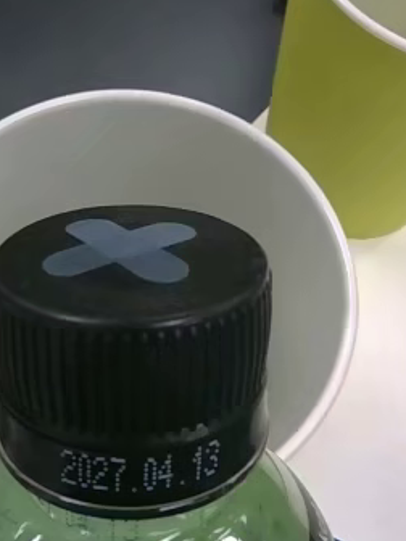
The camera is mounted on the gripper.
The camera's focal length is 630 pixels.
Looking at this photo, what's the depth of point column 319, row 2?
Roughly 38.3 centimetres from the viewpoint.
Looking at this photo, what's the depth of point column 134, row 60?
Roughly 160.2 centimetres from the viewpoint.
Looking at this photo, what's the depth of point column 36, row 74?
Roughly 154.9 centimetres from the viewpoint.
